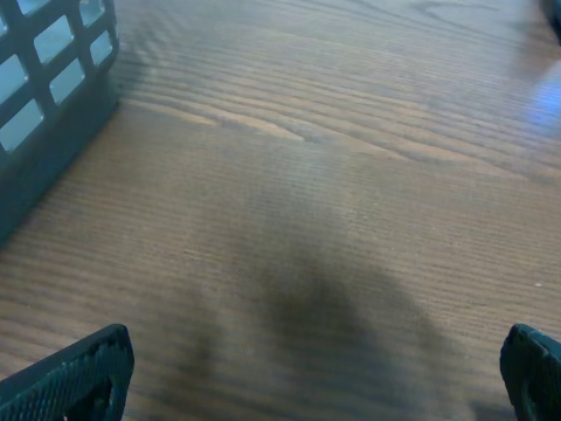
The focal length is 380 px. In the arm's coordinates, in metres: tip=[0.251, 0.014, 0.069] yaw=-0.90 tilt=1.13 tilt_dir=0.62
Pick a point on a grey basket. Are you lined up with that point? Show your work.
Grey basket: pixel (28, 50)
Spot straight below the gripper: (288, 409)
Gap right in the picture ≈ -0.122 m
Gap up in the picture ≈ 0.116 m
Picture right, in the arm's axes = (cos(yaw), sin(yaw)) = (cos(-0.90), sin(-0.90)) = (0.622, -0.783)
Picture up, in the arm's axes = (-sin(yaw), cos(yaw)) = (0.783, 0.622)
Move = gap right × picture right + gap up × picture up = -0.122 × (0.622, -0.783) + 0.116 × (0.783, 0.622) = (0.015, 0.168) m
New position = tip + move = (0.251, 0.014) + (0.015, 0.168) = (0.266, 0.182) m
Distance to move = √(0.015² + 0.168²) = 0.169 m
Lined up (within 0.02 m)? 0.169 ≥ 0.02, so no
